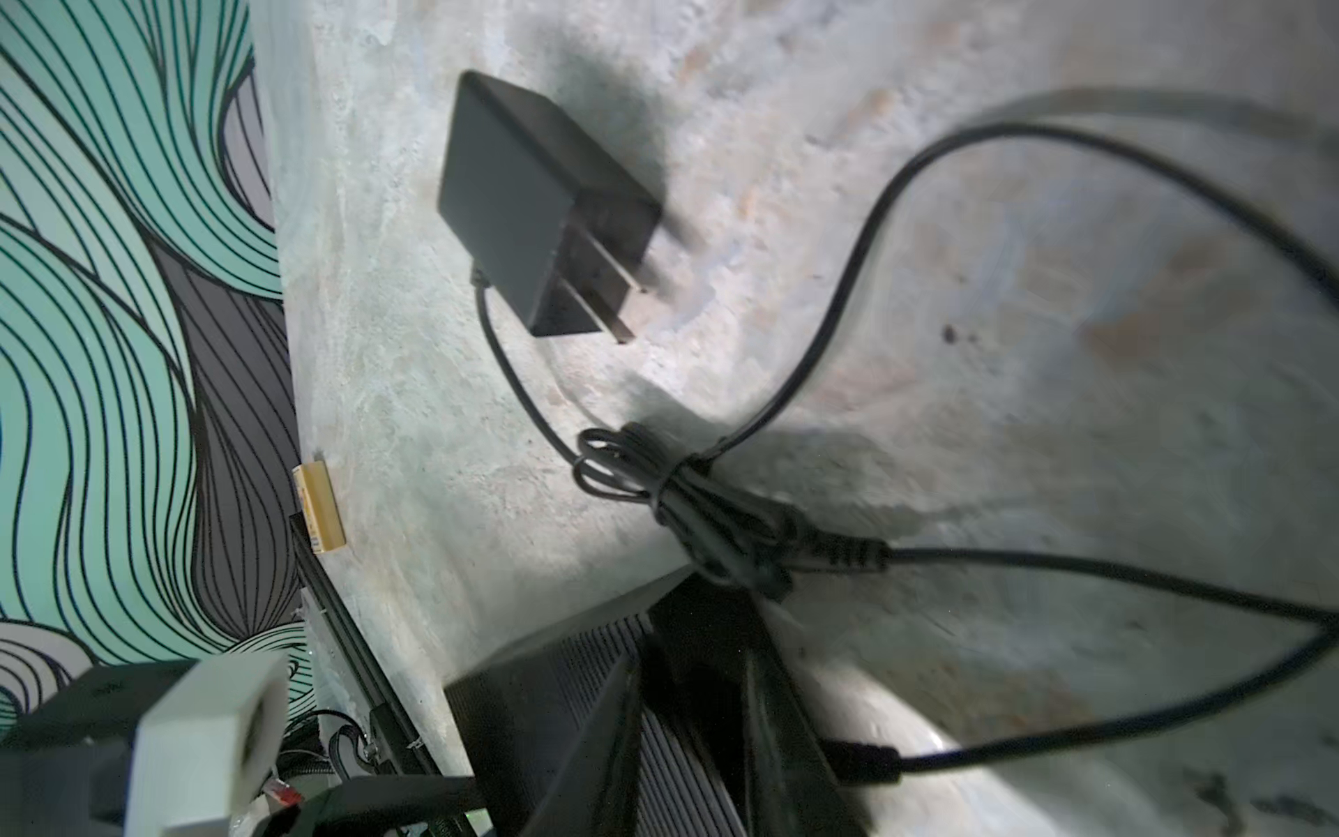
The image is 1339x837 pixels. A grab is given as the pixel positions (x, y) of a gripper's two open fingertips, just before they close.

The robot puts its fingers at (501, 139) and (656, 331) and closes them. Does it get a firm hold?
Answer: Yes

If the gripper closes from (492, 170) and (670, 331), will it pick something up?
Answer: Yes

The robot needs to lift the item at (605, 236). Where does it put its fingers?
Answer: [[528, 34], [619, 390]]

